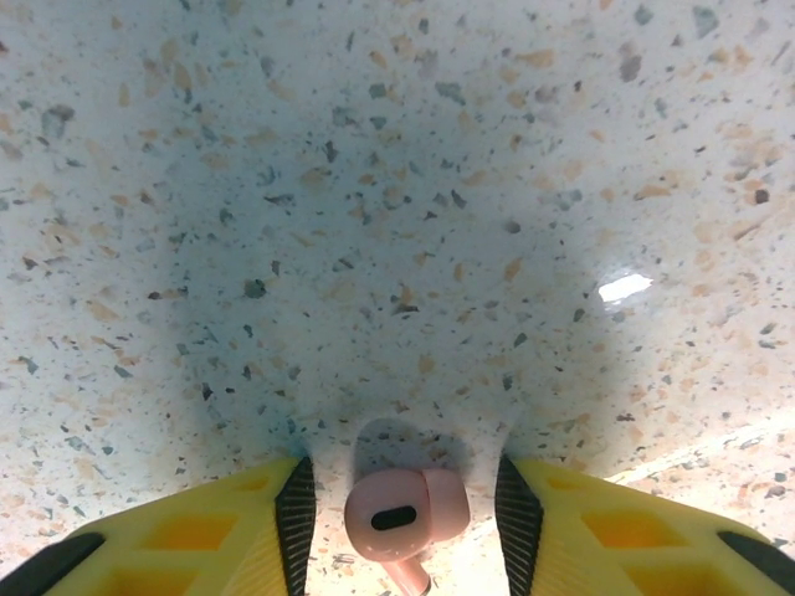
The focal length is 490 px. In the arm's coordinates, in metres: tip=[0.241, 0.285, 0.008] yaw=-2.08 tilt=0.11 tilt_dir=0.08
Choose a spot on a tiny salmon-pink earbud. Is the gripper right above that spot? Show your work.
Tiny salmon-pink earbud: at (399, 509)
Spot straight below the gripper: (406, 483)
Offset right in the picture: about -0.001 m
Offset up in the picture: about 0.004 m
Picture right, in the arm's axes = (cos(yaw), sin(yaw)) = (cos(-2.08), sin(-2.08)) = (-0.487, -0.873)
Picture up, in the arm's axes = (-sin(yaw), cos(yaw)) = (0.873, -0.487)
Move = offset right * picture right + offset up * picture up = -0.001 * (-0.487, -0.873) + 0.004 * (0.873, -0.487) = (0.004, -0.001) m
Goal = tip + move = (0.241, 0.285) + (0.004, -0.001) = (0.245, 0.284) m
Distance to move = sqrt(0.004^2 + (-0.001)^2) = 0.004 m
Lined up (within 0.02 m)? 0.004 < 0.02, so yes
